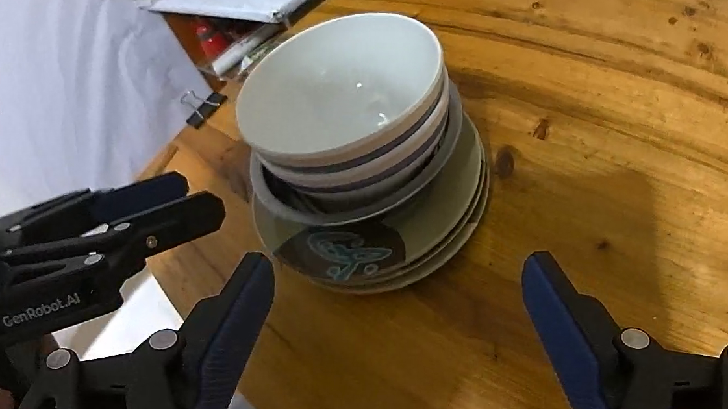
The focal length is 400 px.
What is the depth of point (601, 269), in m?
0.194
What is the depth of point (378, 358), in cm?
19.8
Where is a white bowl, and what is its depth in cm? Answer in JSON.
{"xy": [412, 147], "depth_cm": 18.0}
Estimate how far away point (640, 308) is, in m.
0.172
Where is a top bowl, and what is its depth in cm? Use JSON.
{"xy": [351, 83], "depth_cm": 22.3}
